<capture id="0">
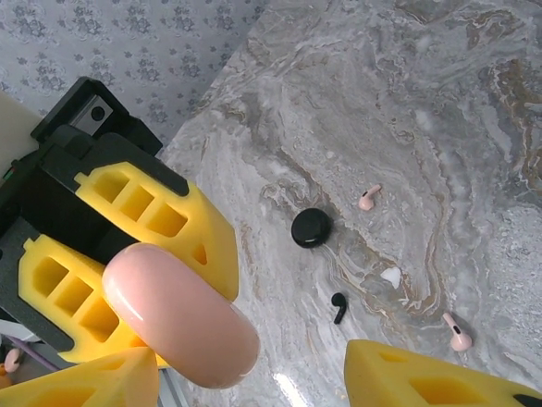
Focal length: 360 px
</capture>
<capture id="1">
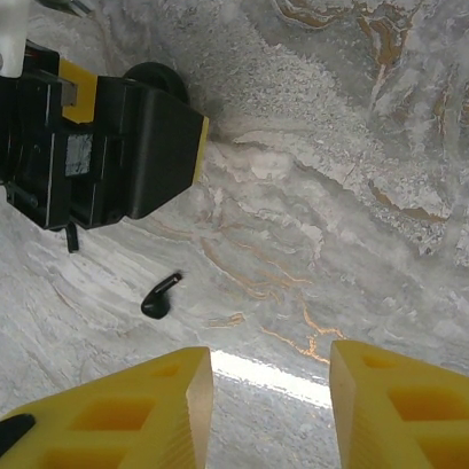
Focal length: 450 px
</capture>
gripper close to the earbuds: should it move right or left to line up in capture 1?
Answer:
Left
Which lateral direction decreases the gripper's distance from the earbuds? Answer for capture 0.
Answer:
Right
